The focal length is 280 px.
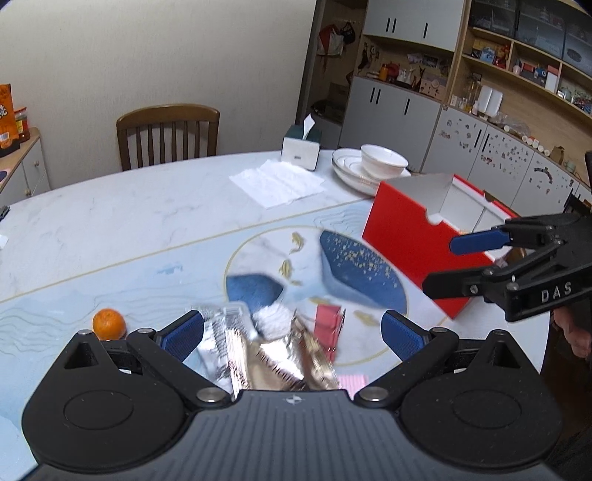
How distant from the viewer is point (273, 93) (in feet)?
4.14

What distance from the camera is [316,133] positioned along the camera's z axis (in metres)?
0.66

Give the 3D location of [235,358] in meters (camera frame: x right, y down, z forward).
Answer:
(-0.050, 0.097, 0.224)

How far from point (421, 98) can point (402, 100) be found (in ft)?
0.63

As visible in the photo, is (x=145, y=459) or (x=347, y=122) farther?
(x=347, y=122)

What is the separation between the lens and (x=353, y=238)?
1.505 feet

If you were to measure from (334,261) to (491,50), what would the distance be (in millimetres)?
2314

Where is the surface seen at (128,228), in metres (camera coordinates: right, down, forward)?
(-0.262, -0.030, 0.386)

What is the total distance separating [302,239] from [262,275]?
0.342 feet

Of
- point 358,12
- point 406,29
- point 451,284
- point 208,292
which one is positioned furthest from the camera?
point 358,12

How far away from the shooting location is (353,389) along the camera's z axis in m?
0.24

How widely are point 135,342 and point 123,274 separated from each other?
11.30 inches

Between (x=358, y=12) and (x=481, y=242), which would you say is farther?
(x=358, y=12)

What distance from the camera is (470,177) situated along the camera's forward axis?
173.6cm

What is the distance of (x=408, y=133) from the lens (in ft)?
6.82

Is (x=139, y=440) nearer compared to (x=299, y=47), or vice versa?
(x=139, y=440)

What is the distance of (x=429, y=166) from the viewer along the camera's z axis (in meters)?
2.01

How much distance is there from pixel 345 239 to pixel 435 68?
249.3 centimetres

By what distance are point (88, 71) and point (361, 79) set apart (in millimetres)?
2355

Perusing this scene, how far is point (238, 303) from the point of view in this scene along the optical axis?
0.31 metres

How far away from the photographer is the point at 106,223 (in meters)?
0.38

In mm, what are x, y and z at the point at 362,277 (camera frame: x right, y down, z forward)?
(97, 43, 384)

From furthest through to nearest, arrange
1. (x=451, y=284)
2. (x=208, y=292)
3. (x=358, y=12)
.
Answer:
(x=358, y=12)
(x=208, y=292)
(x=451, y=284)
